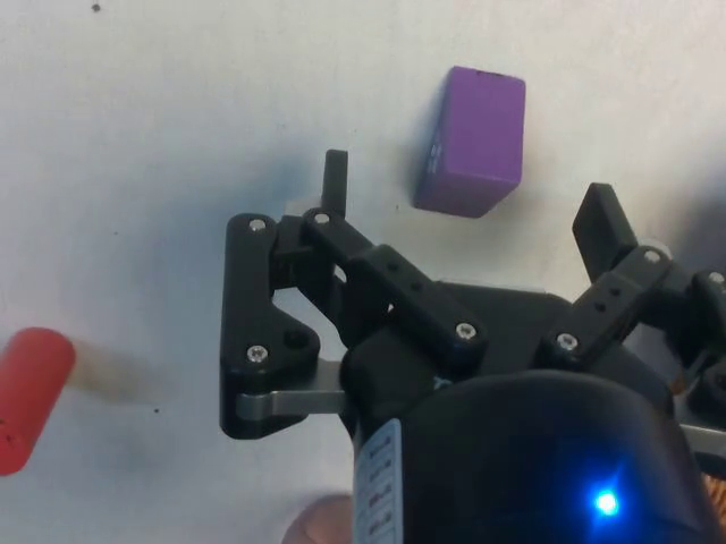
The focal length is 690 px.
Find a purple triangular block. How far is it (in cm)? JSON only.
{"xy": [470, 143], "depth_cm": 24.6}
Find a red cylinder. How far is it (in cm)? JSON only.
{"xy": [28, 391], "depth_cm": 27.4}
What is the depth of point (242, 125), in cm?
26.1
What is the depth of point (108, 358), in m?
0.32
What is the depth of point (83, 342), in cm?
31.1
